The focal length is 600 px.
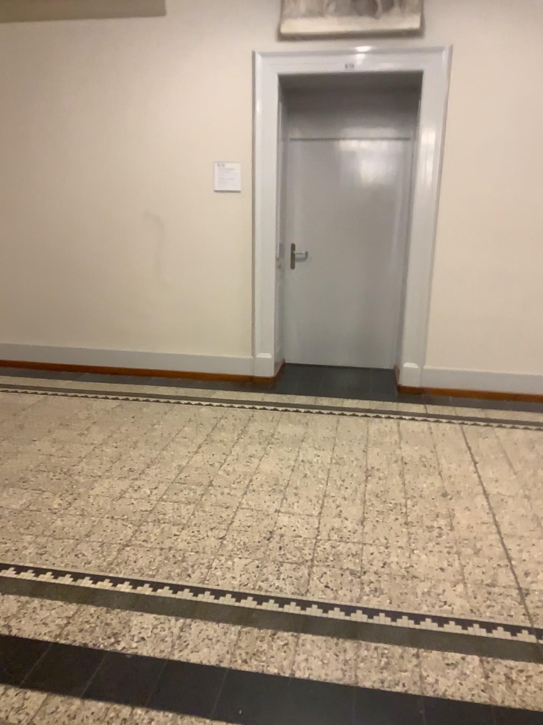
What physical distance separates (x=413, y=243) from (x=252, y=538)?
283cm

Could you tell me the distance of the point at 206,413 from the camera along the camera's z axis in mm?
4195

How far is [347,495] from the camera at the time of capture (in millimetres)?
3031

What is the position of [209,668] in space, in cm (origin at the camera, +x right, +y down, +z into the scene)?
(-19, 99, 188)

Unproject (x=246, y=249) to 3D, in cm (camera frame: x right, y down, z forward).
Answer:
(-19, -84, 476)

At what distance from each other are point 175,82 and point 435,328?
9.00 feet

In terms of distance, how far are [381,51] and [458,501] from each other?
122 inches

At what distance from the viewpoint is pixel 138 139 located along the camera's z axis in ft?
15.4

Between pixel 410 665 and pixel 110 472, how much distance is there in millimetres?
1910

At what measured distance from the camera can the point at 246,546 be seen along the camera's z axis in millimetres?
2557

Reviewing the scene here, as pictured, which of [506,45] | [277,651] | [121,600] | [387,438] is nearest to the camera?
[277,651]

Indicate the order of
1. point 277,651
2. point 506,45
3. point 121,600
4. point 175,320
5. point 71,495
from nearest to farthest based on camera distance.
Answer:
point 277,651 → point 121,600 → point 71,495 → point 506,45 → point 175,320

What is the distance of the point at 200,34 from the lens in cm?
444

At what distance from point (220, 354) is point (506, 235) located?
7.84ft

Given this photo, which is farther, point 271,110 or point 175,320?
point 175,320

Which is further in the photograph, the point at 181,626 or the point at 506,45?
the point at 506,45

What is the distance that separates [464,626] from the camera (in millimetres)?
2074

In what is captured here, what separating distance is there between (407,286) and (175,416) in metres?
2.05

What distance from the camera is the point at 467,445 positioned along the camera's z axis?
3.65 metres

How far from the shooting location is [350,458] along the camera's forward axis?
3477 millimetres

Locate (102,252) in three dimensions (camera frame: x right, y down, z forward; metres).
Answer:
(-1.40, -0.85, 4.95)

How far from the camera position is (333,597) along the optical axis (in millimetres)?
2223

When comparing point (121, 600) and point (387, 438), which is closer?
point (121, 600)
